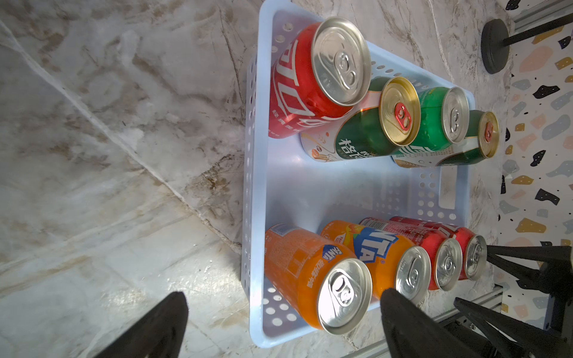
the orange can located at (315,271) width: 0.062 metres
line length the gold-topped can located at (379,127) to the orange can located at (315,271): 0.118 metres
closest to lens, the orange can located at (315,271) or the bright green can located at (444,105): the orange can
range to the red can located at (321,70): 0.133 metres
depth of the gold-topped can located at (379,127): 0.163 metres
